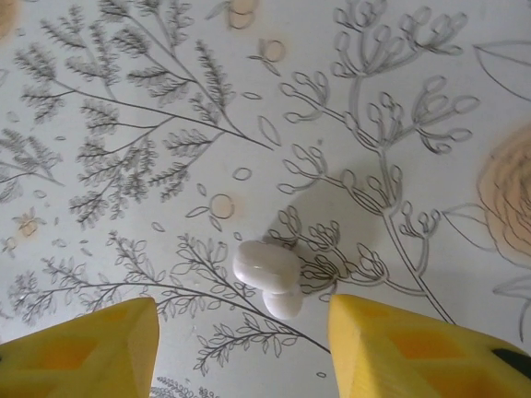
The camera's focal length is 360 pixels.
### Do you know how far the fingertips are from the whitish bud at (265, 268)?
I'd put it at 22 mm.

